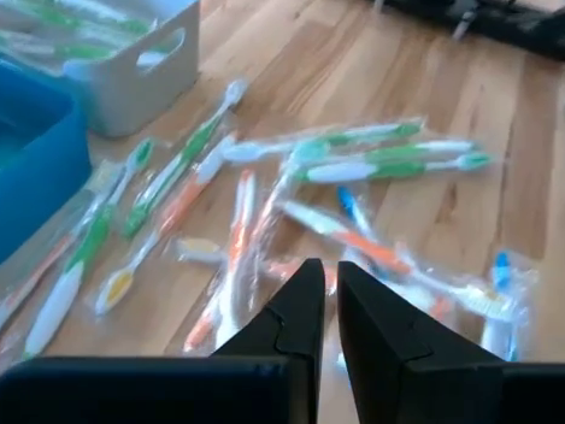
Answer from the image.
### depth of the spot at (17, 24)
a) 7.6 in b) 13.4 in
b)

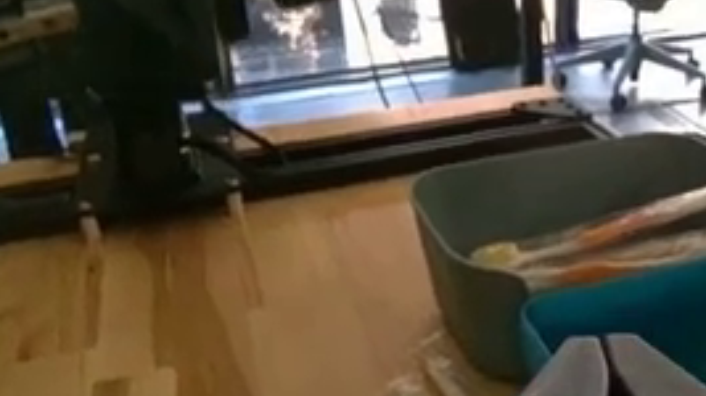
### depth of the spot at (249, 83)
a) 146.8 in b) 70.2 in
a)

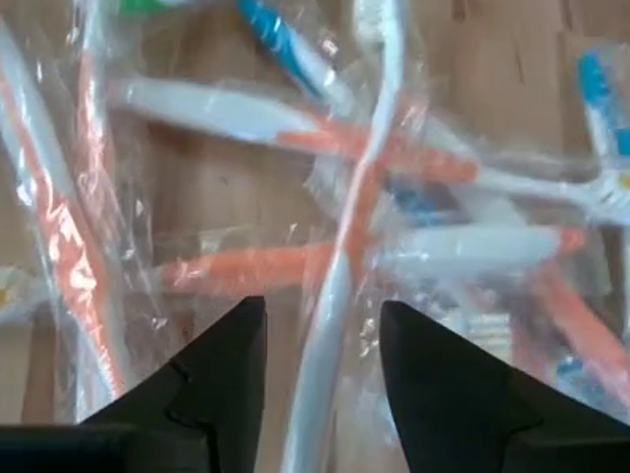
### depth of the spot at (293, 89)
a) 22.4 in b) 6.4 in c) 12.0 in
b)

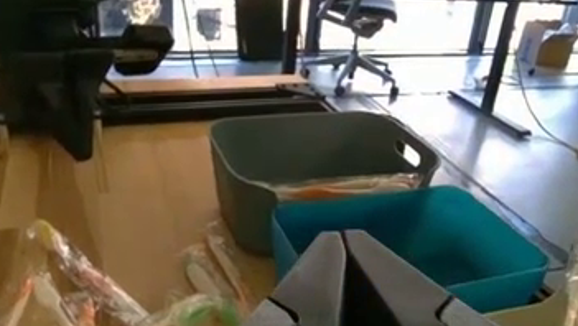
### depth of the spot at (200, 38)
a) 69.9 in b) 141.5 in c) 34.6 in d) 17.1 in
b)

